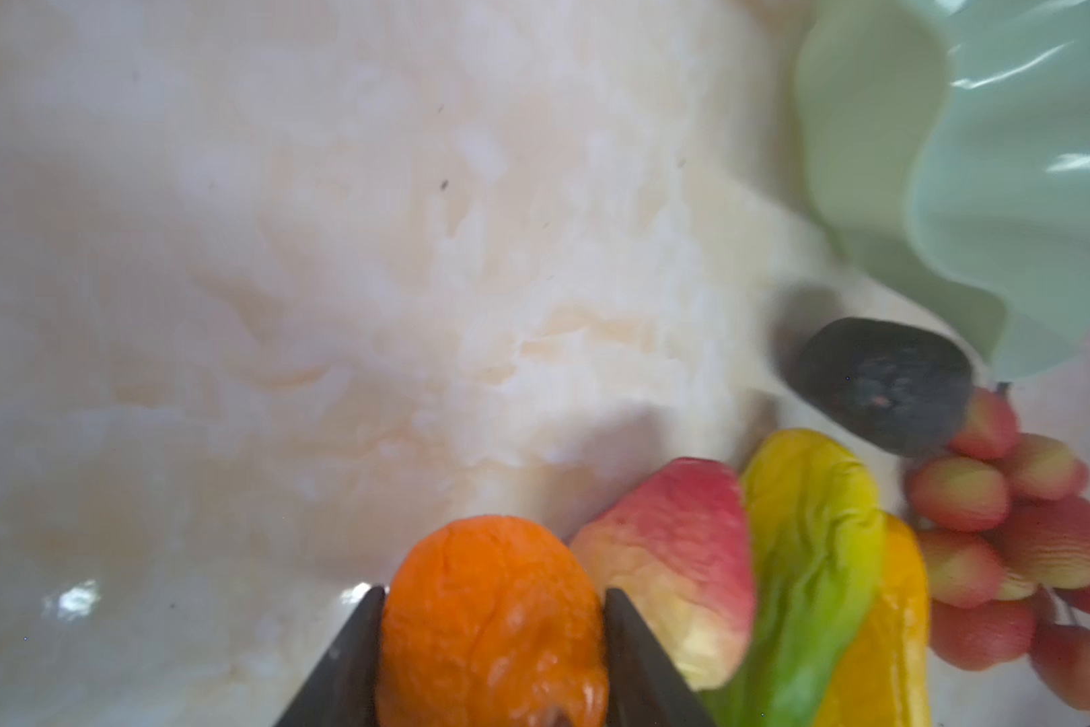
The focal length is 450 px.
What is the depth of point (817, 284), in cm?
21.4
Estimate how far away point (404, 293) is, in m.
0.128
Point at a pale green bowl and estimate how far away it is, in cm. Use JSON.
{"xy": [973, 127], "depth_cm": 24.3}
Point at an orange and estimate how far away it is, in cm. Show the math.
Position in the image: (492, 610)
Edges: (381, 637), (603, 637)
Apparent span = 603 - 381 = 222 px
Physical span ≈ 4.0 cm
Distance from the camera = focal length * physical span / apparent span = 450 * 4.0 / 222 = 8.1 cm
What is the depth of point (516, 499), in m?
0.145
